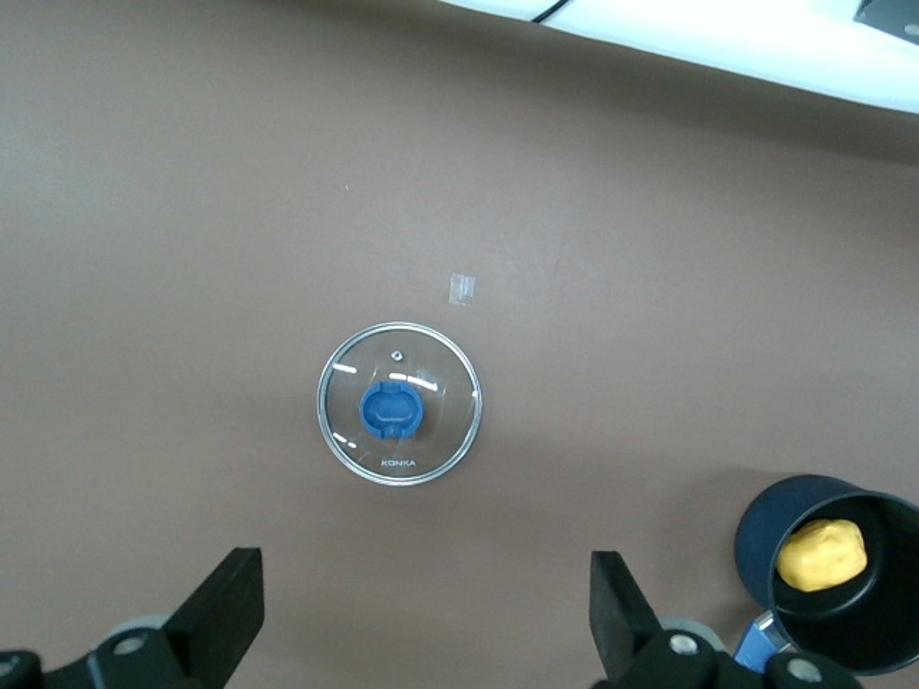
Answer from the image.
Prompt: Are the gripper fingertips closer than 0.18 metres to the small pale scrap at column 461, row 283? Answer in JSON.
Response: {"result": false}

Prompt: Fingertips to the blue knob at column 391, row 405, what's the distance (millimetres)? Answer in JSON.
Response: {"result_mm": 379}

